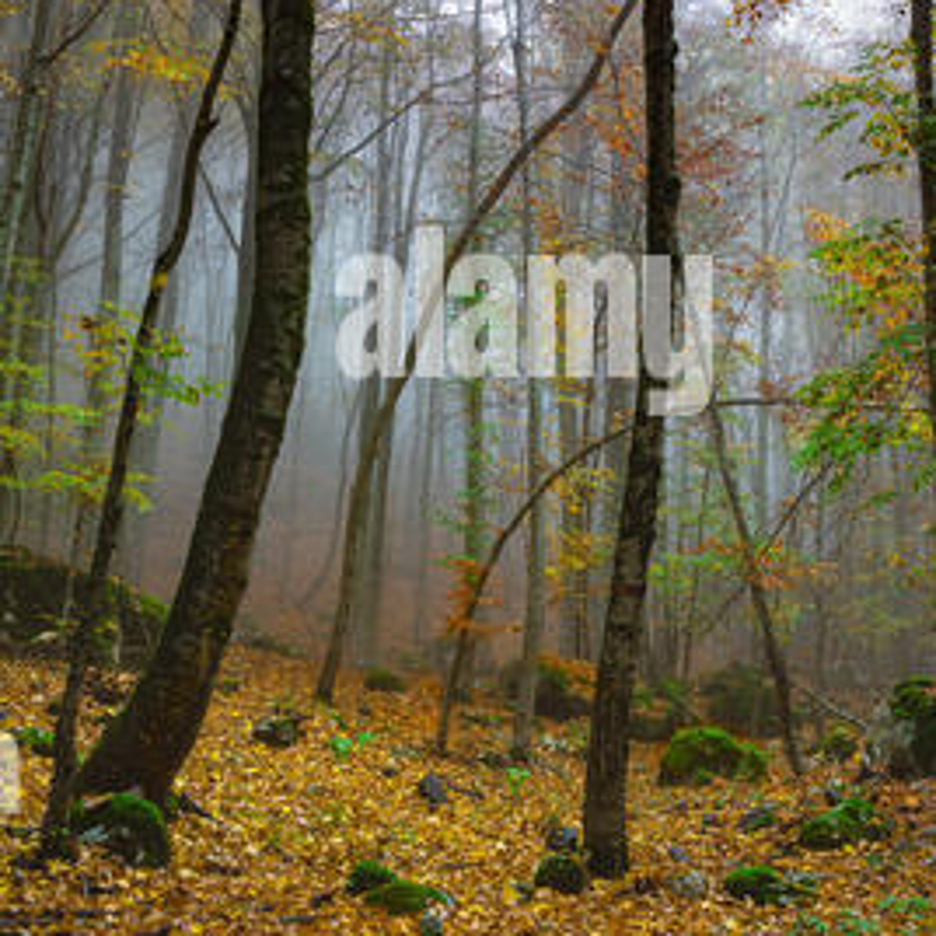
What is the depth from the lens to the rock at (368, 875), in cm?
544.1
